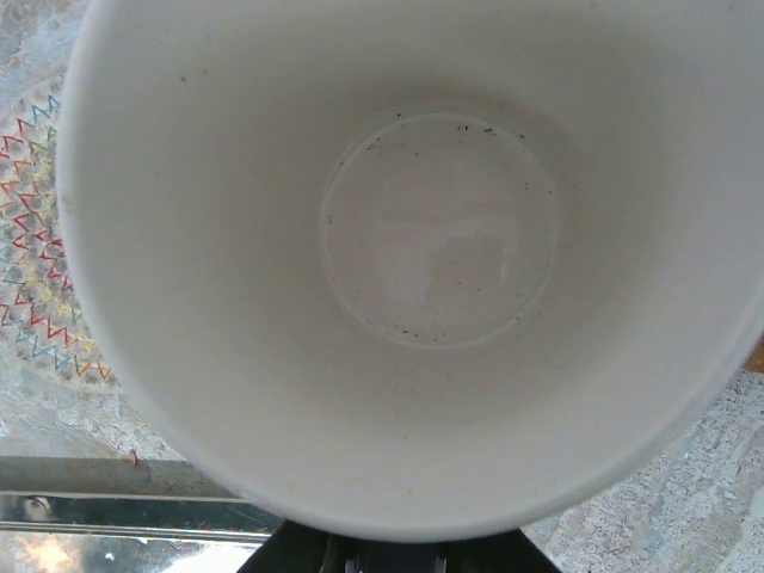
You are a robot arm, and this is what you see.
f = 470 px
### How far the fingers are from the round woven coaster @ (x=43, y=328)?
13.6cm away.

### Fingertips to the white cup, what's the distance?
Around 5.6cm to the white cup.

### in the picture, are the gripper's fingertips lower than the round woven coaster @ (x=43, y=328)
Yes.

